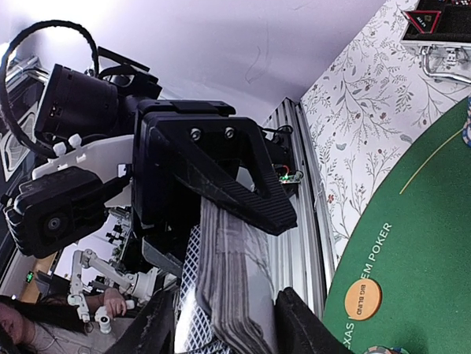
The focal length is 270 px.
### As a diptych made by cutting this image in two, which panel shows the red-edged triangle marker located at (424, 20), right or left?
Right.

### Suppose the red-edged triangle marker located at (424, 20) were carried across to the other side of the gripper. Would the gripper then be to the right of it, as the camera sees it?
Yes.

